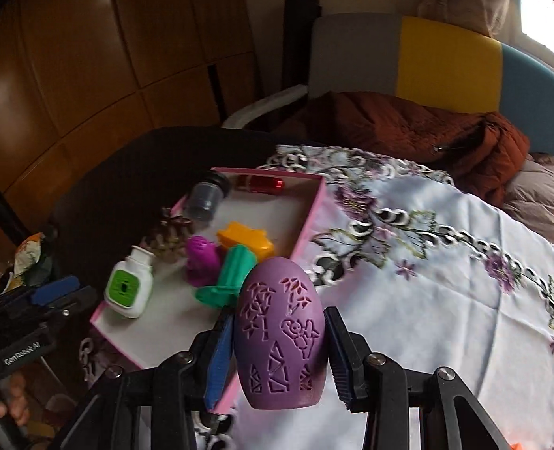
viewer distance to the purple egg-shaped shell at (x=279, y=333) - 3.5 inches
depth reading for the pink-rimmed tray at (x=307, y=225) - 10.1 inches
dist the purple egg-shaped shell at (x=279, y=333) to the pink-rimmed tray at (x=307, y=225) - 6.9 inches
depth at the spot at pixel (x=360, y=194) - 12.9 inches
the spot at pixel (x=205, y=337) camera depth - 3.3 inches
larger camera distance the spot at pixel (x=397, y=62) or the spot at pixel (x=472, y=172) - The spot at pixel (x=397, y=62)
